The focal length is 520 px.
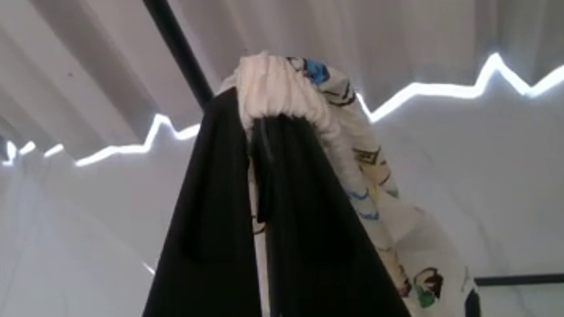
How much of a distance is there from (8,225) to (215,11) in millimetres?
984

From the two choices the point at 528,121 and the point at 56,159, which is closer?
the point at 528,121

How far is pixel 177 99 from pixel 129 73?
160 millimetres

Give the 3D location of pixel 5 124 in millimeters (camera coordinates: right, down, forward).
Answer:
(-896, -107, 1571)

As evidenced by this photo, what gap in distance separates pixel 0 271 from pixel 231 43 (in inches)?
39.08

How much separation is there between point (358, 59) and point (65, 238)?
986 mm

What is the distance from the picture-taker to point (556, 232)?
124.5 centimetres

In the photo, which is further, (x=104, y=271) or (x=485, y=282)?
(x=104, y=271)

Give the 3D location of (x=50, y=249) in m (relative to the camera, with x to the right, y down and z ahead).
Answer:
(-0.695, 0.277, 1.498)

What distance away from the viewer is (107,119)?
1.496 meters

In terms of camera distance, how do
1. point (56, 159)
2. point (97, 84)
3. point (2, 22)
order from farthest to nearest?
point (56, 159) > point (97, 84) > point (2, 22)

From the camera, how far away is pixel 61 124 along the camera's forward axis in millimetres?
1520

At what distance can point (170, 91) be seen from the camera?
145.3 centimetres

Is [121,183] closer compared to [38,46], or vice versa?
[38,46]

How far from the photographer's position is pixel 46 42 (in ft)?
3.985

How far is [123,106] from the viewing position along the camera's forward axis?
148.0 centimetres

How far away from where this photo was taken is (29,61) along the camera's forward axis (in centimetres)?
128.0

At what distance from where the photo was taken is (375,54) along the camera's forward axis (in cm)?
131.8

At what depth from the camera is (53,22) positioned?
1.182 meters

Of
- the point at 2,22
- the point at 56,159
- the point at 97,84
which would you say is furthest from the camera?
the point at 56,159

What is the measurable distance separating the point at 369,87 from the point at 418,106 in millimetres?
162

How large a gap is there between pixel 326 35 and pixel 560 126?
60.1cm

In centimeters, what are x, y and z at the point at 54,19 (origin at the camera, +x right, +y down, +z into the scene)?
(-55.3, -33.9, 118.1)
